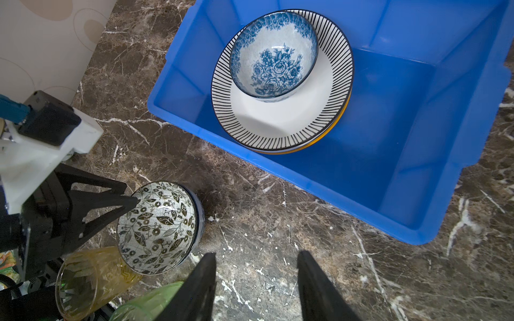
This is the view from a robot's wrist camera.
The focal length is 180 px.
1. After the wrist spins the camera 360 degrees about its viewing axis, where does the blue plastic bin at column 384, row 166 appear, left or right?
right
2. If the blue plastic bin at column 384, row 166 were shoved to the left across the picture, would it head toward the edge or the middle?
the middle
